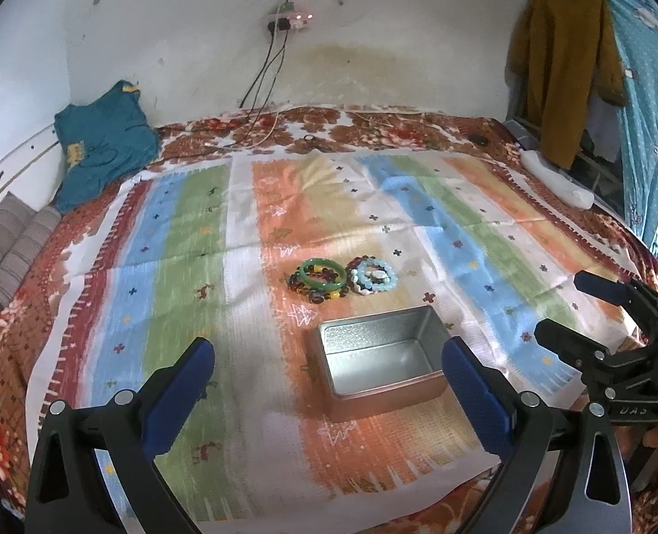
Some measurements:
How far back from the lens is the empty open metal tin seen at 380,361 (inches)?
12.9 in
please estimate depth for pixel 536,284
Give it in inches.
17.6 in
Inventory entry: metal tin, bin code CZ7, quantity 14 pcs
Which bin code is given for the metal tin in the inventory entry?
CZ7
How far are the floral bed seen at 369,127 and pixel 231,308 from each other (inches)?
35.1 in
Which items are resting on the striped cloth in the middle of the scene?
Bracelets and a metal tin
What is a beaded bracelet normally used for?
Wearing on the wrist as jewellery
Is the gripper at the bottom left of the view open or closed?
The gripper is open.
